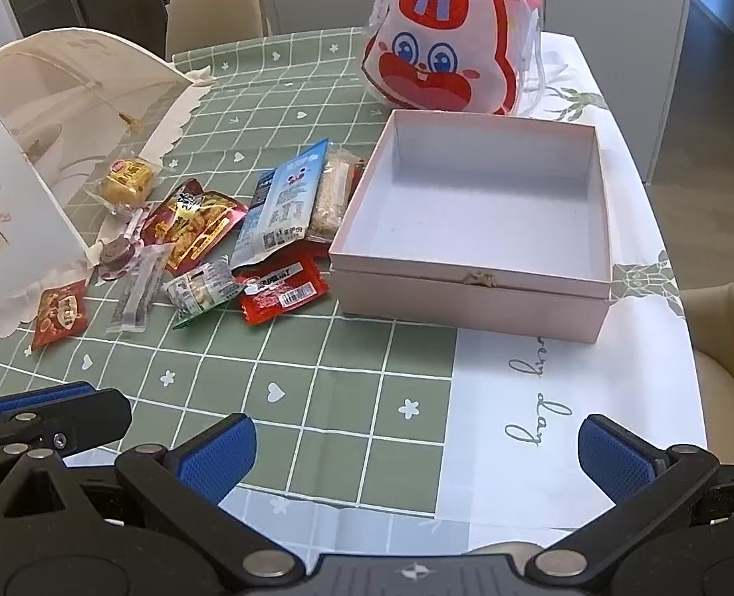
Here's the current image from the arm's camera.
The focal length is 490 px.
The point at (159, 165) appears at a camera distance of 590mm.
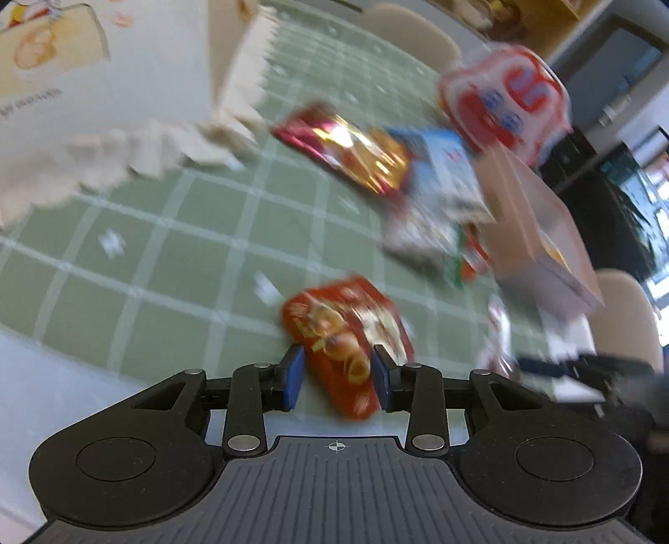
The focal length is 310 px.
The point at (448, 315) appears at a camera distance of 242mm.
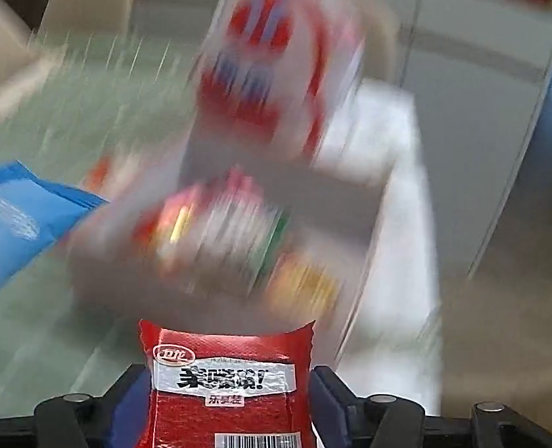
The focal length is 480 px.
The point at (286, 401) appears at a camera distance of 130mm.
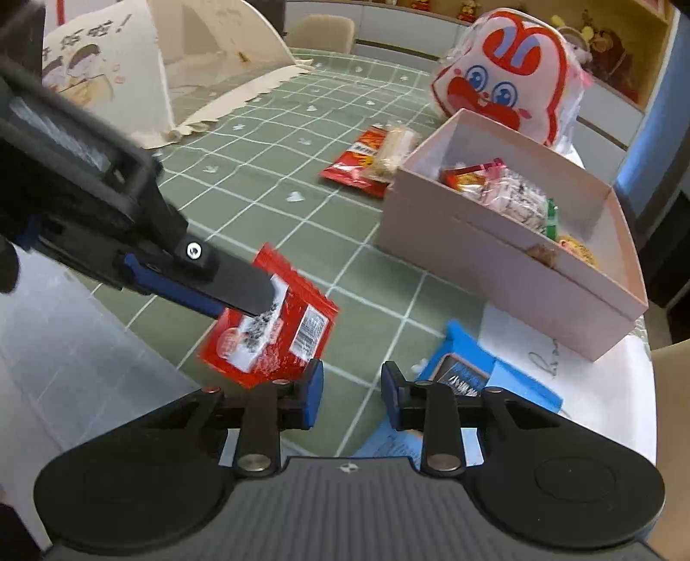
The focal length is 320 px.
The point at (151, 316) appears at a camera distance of 176mm.
